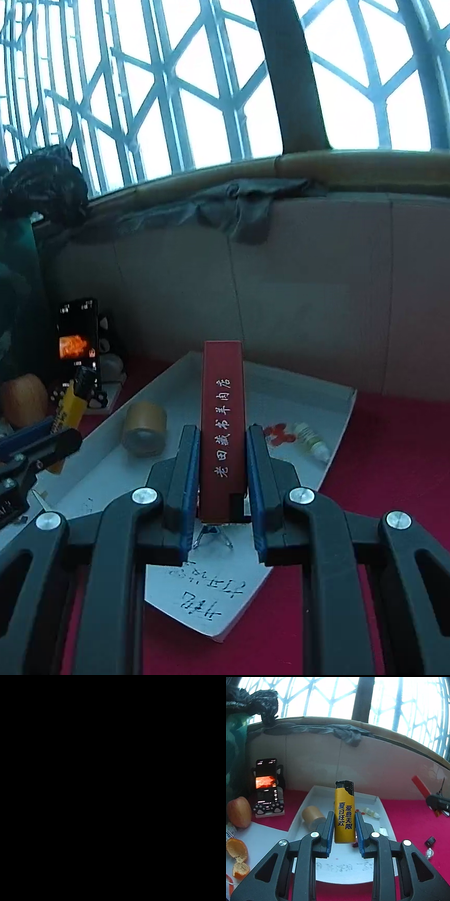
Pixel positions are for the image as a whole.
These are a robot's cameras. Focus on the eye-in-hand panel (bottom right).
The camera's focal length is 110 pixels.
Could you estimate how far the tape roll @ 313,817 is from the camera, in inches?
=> Maybe 9.4 in.
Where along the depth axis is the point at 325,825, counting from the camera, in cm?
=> Depth: 9.2 cm.
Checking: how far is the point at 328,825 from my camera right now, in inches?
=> The depth is 3.6 in.
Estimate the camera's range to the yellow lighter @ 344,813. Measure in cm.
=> Looks like 11.6 cm.
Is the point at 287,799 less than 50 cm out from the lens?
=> yes
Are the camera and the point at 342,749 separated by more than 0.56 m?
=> no
